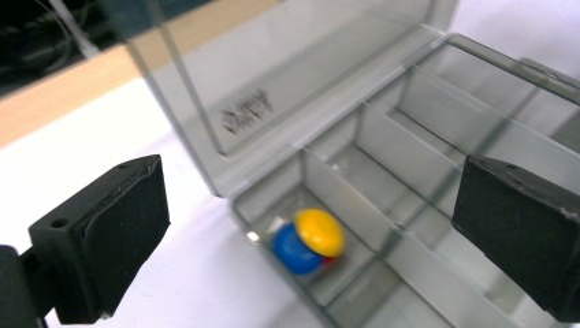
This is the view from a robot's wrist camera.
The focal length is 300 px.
Operator: Work out how far the surface at (189, 120) is from the camera's viewpoint. In cm, please. Format: JSON
Robot: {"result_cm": 12.2}
Operator: From this vantage point, how far off is the surface at (562, 183), in cm? Format: JSON
Robot: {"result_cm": 16.2}
Operator: Can you tell how far the surface at (132, 156) is from the camera, in cm? Format: JSON
Robot: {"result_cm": 21.6}
